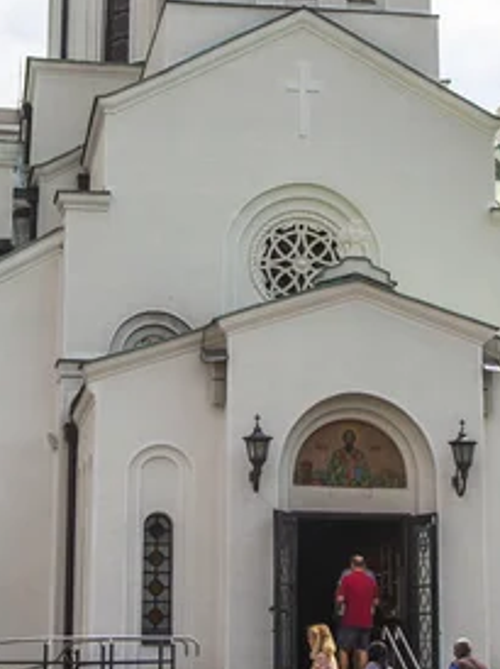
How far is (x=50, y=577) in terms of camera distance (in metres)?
23.8

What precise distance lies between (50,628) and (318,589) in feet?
12.1

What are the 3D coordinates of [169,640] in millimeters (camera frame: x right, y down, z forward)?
(-951, 3600, 20481)

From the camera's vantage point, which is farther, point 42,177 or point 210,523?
point 42,177

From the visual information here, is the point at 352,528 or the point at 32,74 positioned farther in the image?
the point at 32,74

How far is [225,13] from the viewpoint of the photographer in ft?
85.4

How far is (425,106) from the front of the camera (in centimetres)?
2526

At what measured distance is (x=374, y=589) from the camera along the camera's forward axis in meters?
19.8

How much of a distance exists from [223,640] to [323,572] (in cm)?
314

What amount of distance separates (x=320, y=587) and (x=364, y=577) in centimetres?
409

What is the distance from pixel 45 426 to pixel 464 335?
6.28m

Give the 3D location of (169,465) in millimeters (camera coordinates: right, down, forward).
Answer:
(-1016, 1640, 21785)

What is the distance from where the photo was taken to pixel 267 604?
20.8 meters

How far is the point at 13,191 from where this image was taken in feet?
95.1

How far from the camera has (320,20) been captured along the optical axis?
24.9 metres

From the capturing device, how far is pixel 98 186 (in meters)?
25.0

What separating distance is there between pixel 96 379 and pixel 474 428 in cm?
478

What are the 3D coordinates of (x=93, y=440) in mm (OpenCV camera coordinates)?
(-1969, 1335, 21760)

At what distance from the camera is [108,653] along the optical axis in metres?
21.0

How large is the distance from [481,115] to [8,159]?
34.8 feet

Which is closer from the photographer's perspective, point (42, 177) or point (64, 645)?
point (64, 645)
